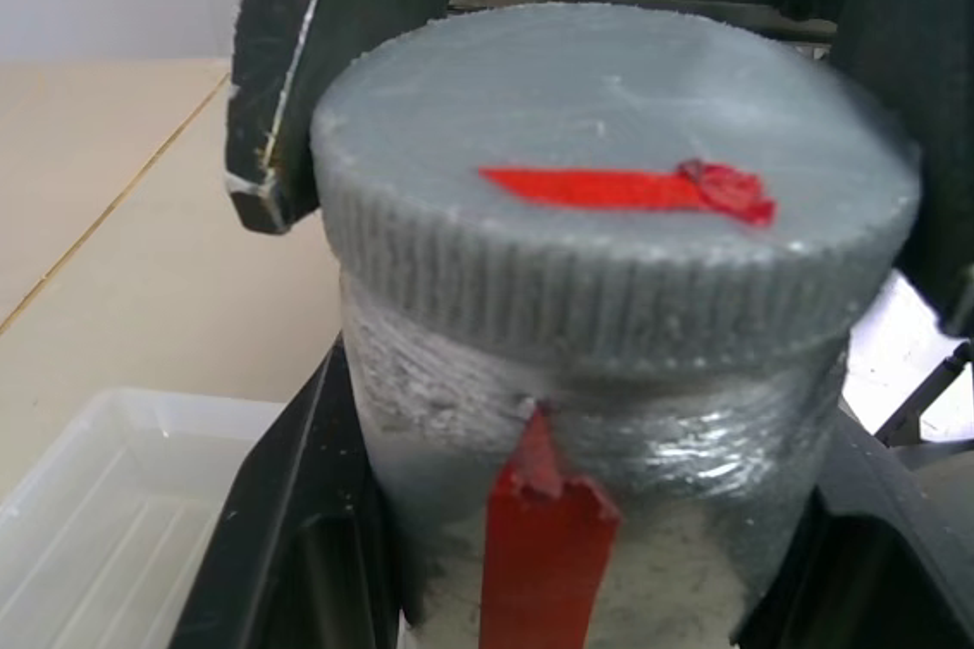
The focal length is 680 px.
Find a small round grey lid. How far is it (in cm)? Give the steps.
Pixel: (553, 85)
Edges: (316, 158), (913, 218)
Span in pixels = sqrt((913 - 316)^2 + (218 - 158)^2) = 600 px
True span: about 4.8 cm
Depth = focal length * true span / span in pixels = 680 * 4.8 / 600 = 5.4 cm
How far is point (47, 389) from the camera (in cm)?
29.1
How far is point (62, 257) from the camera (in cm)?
37.8
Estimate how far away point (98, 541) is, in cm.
22.1
